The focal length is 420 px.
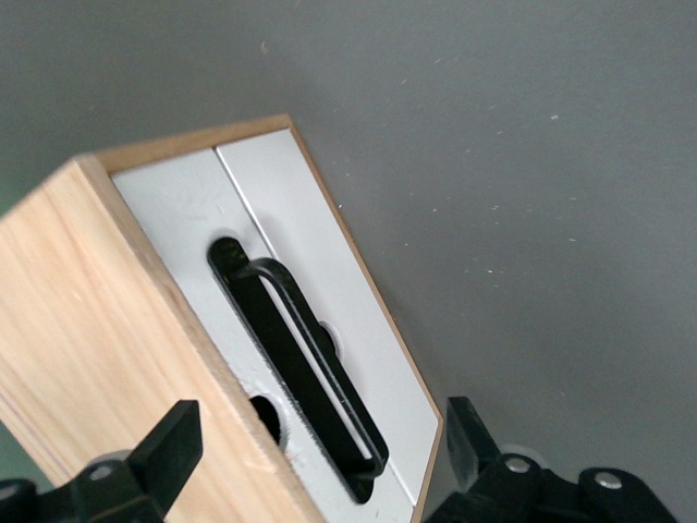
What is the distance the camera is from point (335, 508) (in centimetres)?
25.1

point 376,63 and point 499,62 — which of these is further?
point 376,63

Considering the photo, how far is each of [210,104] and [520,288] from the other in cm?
31.9

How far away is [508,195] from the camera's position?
12.79 inches

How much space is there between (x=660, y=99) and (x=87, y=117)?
51.3 centimetres

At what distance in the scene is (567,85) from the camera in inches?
11.12

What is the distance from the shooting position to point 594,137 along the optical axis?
0.29m

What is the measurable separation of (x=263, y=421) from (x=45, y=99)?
45.4 centimetres

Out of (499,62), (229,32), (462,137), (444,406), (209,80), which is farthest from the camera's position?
(444,406)

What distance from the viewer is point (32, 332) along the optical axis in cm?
25.6

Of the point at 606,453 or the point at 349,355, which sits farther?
the point at 606,453

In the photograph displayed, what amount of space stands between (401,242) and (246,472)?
220 millimetres

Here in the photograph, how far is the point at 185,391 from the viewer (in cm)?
22.0

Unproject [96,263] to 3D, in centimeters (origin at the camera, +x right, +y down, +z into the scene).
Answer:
(-12.4, -0.1, 20.4)

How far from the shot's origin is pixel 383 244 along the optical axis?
37.8 centimetres

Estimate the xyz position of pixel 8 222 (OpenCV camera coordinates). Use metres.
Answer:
(-0.183, -0.023, 0.223)

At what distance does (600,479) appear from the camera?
97mm

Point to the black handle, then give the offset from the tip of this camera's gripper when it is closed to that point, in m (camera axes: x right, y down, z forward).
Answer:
[300,365], offset (-0.021, -0.002, 0.092)
